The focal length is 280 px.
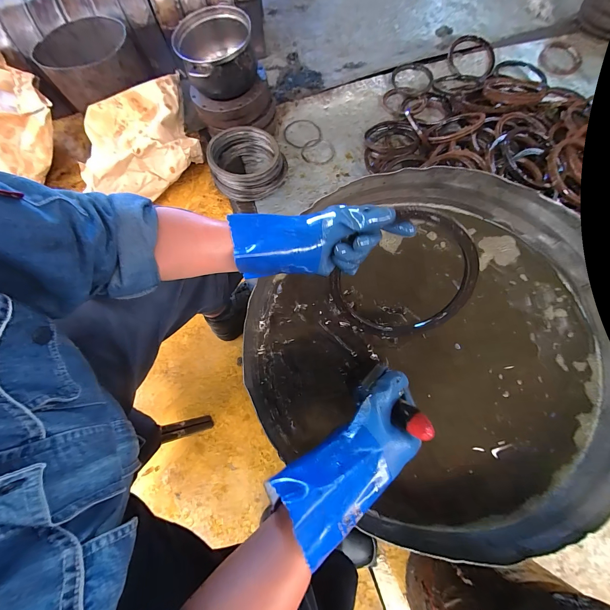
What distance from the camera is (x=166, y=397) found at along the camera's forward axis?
0.749 metres

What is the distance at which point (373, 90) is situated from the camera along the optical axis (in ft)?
3.357

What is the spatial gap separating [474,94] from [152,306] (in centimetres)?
124.3

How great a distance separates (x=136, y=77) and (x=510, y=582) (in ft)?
4.766

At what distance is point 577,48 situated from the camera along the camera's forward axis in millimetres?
1202

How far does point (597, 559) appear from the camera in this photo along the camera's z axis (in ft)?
2.041

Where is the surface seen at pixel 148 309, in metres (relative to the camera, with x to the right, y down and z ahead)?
(-0.213, 0.006, 0.382)

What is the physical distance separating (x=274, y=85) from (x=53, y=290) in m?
1.161

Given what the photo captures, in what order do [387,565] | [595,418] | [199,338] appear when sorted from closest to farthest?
[595,418]
[387,565]
[199,338]

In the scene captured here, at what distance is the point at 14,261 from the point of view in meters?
0.200

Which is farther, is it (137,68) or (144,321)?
(137,68)

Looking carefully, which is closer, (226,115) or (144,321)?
(144,321)

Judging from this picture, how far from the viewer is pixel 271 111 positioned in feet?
2.987

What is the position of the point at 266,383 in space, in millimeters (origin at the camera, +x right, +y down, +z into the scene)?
(-63, 129, 458)

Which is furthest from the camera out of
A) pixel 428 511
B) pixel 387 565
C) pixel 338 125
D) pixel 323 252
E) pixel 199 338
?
pixel 338 125

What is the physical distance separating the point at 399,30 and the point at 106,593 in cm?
181.9

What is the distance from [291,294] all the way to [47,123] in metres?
0.993

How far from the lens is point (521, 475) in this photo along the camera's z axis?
1.331ft

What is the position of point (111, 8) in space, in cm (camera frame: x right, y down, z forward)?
(-64.4, -98.8, 93.2)

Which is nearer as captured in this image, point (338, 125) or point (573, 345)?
point (573, 345)

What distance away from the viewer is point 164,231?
12.48 inches

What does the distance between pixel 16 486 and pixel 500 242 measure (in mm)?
696

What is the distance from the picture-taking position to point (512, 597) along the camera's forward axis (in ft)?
1.284
